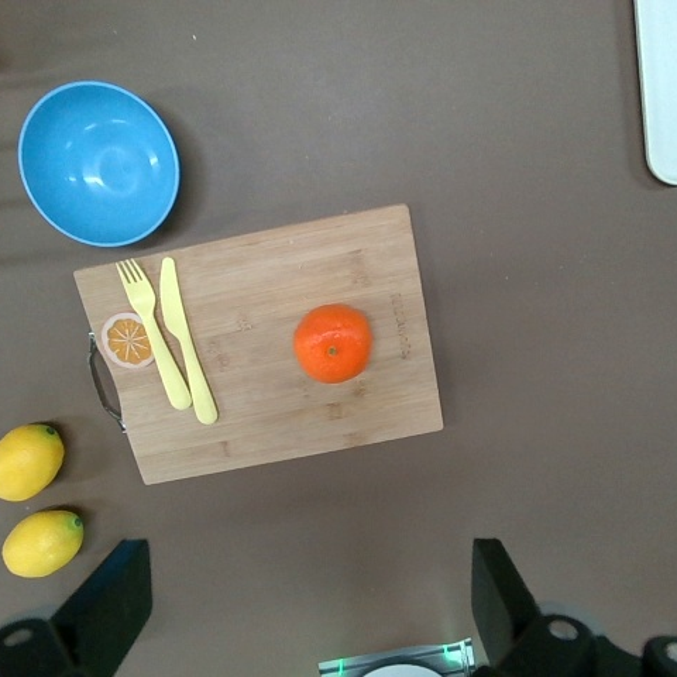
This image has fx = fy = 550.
Depth-wise, along the approach, the cutting board at (x=250, y=288) lies in front of the fingers by 378 mm.
The separation between the fingertips and the orange at (x=332, y=339) measures 333 mm.
To be in line with the cutting board at (x=250, y=288), the fingertips should slide 85 mm left.
In this camera frame, the fingers aim at the cutting board at (x=250, y=288) once they move up.
